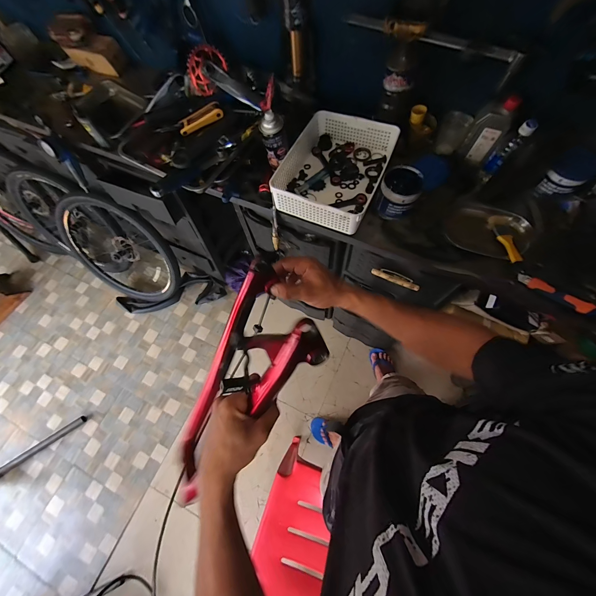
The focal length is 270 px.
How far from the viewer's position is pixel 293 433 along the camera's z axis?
1.33m

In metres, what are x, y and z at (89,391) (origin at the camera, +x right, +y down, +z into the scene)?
(-1.137, 0.512, 1.485)

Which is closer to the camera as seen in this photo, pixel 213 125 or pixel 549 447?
pixel 549 447

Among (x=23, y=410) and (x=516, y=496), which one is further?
(x=23, y=410)

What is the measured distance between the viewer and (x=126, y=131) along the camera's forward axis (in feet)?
2.98

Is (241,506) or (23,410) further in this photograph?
(23,410)

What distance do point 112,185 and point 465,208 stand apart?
122.4 centimetres

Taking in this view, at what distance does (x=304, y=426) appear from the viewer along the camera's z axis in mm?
1344

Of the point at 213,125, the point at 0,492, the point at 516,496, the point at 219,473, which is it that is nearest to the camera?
the point at 516,496

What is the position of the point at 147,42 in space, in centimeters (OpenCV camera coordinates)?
(-52.6, -89.2, 95.1)

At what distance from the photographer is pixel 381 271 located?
800mm

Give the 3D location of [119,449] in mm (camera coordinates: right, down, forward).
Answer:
(-896, 757, 1366)

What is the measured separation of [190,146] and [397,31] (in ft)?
1.83

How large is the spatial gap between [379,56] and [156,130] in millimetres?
630

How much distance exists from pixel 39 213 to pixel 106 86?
1050mm

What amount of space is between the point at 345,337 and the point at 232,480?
122.1cm

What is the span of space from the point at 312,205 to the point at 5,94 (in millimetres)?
1296

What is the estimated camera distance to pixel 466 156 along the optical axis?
769 mm

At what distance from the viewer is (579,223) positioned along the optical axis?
677 millimetres

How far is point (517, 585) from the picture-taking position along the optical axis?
0.506 ft

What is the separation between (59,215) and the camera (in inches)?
50.65

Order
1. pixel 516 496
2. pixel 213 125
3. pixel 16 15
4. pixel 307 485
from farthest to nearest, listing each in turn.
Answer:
pixel 16 15
pixel 307 485
pixel 213 125
pixel 516 496

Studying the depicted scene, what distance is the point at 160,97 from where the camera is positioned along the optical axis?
2.853 feet
